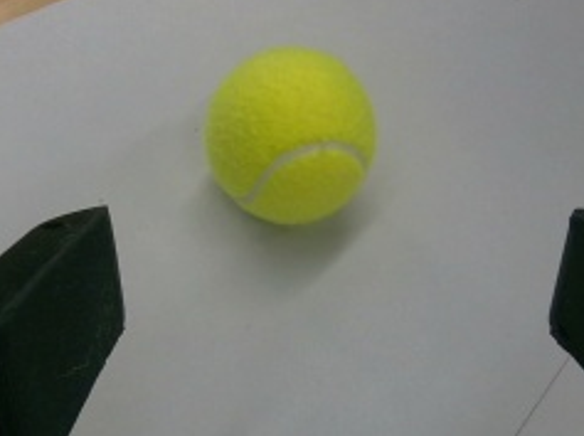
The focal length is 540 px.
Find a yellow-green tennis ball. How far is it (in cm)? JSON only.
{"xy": [292, 134], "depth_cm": 18.0}
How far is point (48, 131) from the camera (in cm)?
23.4
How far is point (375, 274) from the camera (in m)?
0.223
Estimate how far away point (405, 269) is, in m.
0.227
